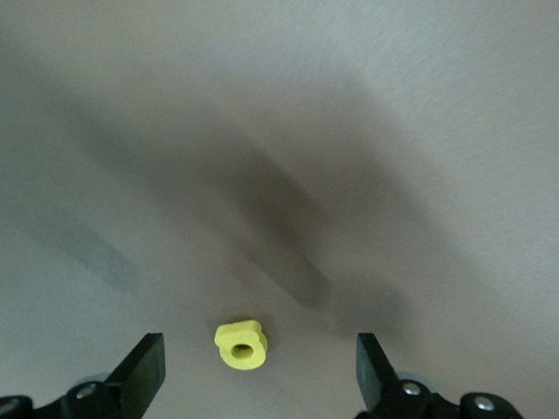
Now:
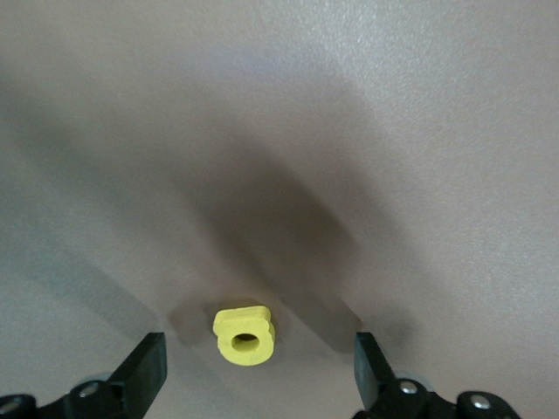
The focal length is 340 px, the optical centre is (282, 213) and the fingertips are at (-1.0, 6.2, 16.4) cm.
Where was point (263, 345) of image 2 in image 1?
[257, 353]
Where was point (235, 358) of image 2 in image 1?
[234, 364]
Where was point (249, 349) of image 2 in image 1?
[246, 356]
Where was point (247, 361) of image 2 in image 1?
[245, 366]
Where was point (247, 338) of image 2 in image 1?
[244, 347]
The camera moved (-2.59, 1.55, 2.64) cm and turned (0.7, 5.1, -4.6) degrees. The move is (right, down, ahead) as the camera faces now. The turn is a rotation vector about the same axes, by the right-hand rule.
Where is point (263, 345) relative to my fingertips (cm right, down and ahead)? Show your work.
Same point in image 1: (257, 353)
Lens distortion: small
Corrected for the turn = (257, 353) rotated by (-0.7, -5.1, 4.6) degrees = (215, 356)
Disparity in x = 215 - 263 = -48 px
Pixels from centre = 215 - 282 = -67 px
Depth = (focal length * move right - pixels from centre * move ahead) / disparity = (340 * (-2.59) - (-67) * 2.64) / (-48) = (-880.6 - (-176.88)) / (-48) = -703.72 / (-48) = 14.7 cm
Right of the camera = (x - centre x) * depth / focal length = (263 - 282) * 14.7 / 340 = -0.8 cm
Down from the camera = (y - centre y) * depth / focal length = (345 - 213) * 14.7 / 340 = 5.7 cm
From the fingertips = (right, down, depth) - fingertips = (-0.8, 5.7, 14.7) - (-1.0, 6.2, 16.4) = (0.2, -0.5, -1.7) cm
Would the fingertips close on that exact spot? yes
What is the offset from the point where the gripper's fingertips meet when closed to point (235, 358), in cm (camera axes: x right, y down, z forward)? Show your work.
Same point in image 1: (234, 364)
Lens distortion: small
Corrected for the turn = (234, 364) rotated by (-0.7, -5.1, 4.6) degrees = (190, 366)
Disparity in x = 190 - 235 = -45 px
Pixels from centre = 190 - 282 = -92 px
Depth = (focal length * move right - pixels from centre * move ahead) / disparity = (340 * (-2.59) - (-92) * 2.64) / (-45) = (-880.6 - (-242.88)) / (-45) = -637.72 / (-45) = 14.2 cm
Right of the camera = (x - centre x) * depth / focal length = (235 - 282) * 14.2 / 340 = -2.0 cm
Down from the camera = (y - centre y) * depth / focal length = (358 - 213) * 14.2 / 340 = 6.1 cm
From the fingertips = (right, down, depth) - fingertips = (-2.0, 6.1, 14.2) - (-1.0, 6.2, 16.4) = (-1.0, -0.1, -2.2) cm
Would the fingertips close on that exact spot? yes
